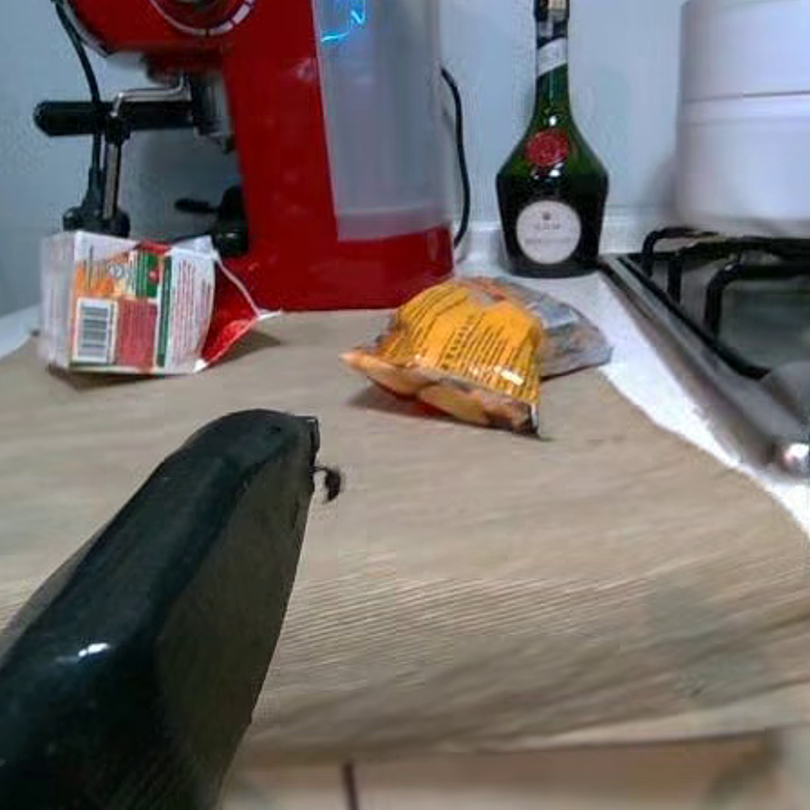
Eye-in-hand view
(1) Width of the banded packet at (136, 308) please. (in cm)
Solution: ~6.8cm.
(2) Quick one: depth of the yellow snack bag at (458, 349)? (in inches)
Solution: ~12.1in.
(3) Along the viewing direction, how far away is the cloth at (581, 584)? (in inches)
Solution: ~8.0in.
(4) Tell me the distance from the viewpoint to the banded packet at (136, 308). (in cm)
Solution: ~37.7cm.
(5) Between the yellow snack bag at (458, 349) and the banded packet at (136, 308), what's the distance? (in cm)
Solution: ~18.5cm.
